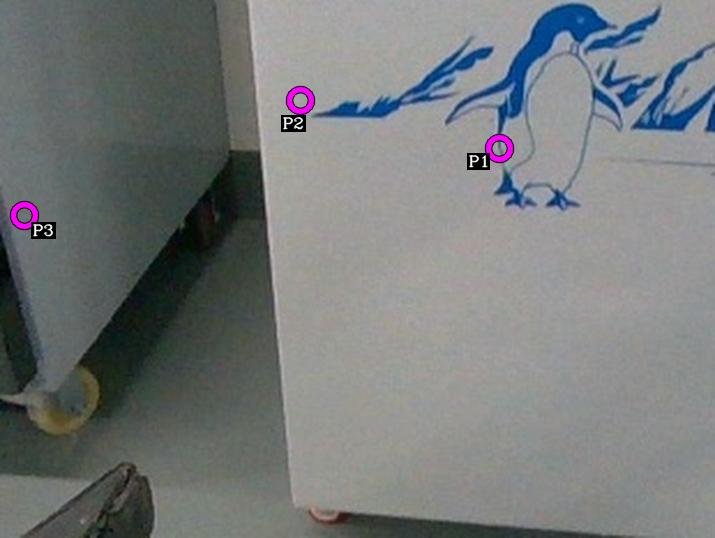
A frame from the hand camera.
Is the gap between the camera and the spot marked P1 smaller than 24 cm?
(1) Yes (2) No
2

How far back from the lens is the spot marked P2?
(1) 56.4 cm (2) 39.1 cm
1

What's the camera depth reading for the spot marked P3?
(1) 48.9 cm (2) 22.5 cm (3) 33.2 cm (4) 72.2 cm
4

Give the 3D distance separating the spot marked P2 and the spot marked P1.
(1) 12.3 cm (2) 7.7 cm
1

